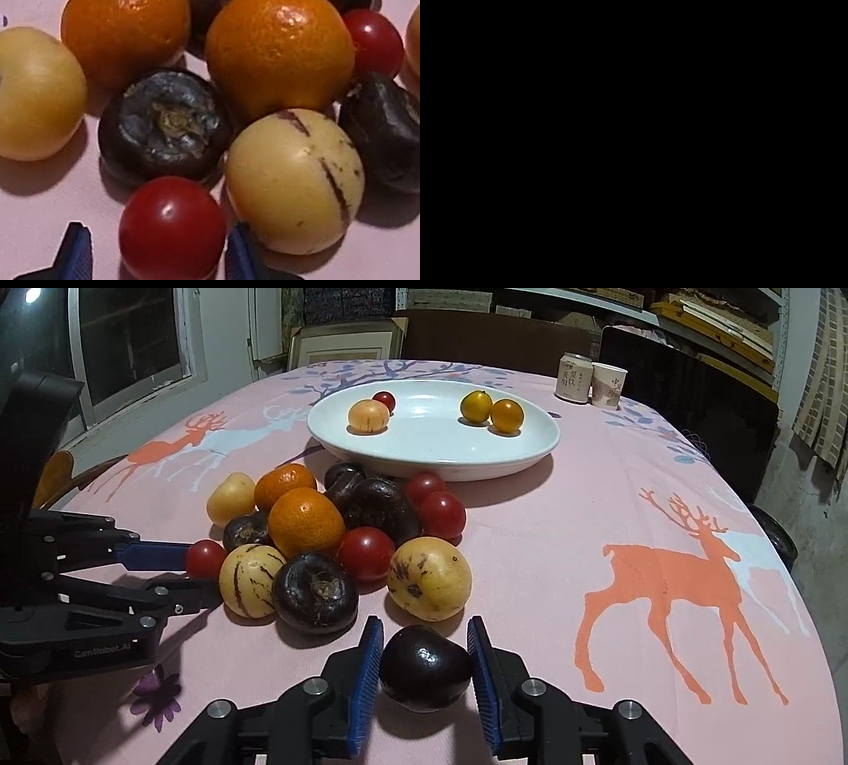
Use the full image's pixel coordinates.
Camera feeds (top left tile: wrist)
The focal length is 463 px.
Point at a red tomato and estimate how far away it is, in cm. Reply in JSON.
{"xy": [171, 243], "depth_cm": 10.6}
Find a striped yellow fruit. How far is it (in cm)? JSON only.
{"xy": [294, 182], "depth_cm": 10.9}
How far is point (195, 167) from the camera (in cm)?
12.9
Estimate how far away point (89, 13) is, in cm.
14.7
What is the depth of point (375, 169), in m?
0.12
